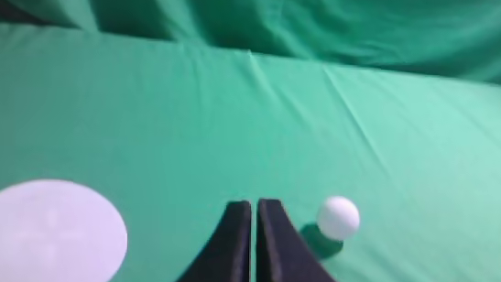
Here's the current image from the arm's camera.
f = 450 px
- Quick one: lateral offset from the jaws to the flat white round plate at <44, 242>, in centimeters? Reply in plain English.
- For the fingers to line up with the flat white round plate at <44, 242>, the hand should shift 16.1 cm left.
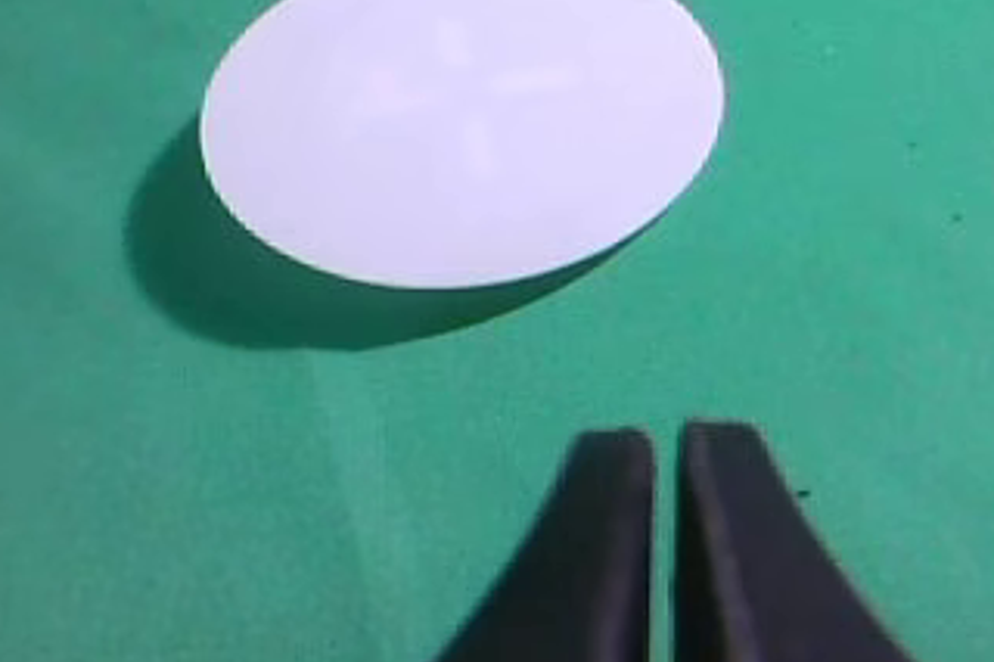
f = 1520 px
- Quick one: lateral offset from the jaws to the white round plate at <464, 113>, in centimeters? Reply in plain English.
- For the fingers to line up with the white round plate at <464, 113>, the hand should shift 4.4 cm left.
